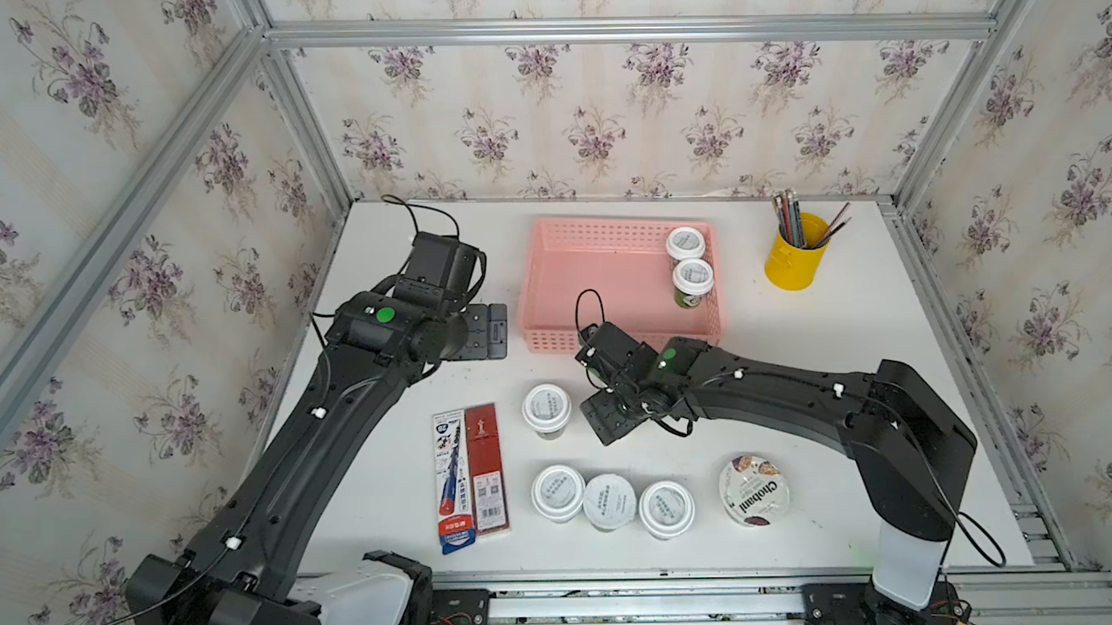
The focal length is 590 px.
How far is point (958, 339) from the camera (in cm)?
107.9
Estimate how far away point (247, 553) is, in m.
0.391
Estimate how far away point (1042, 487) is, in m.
0.909
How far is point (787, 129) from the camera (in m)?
1.156
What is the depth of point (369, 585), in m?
0.578
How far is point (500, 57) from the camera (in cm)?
102.6
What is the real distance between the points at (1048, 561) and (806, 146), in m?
0.776
